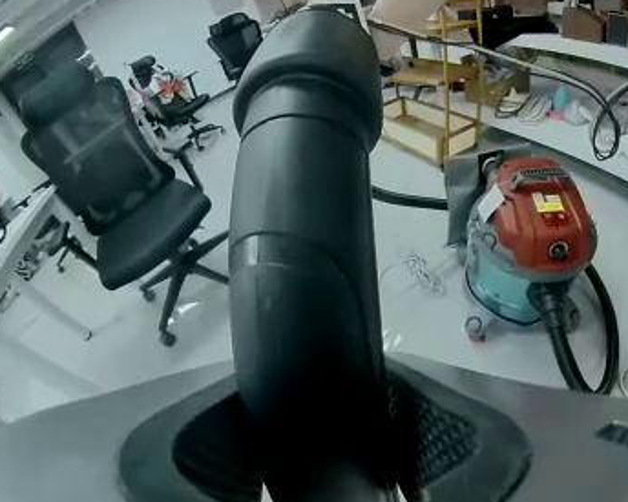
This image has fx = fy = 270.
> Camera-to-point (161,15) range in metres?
3.30 meters.
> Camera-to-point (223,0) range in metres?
3.64 meters.
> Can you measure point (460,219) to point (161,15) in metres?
5.42 meters.
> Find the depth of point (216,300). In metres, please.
1.23 meters.
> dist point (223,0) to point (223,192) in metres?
4.42 meters.
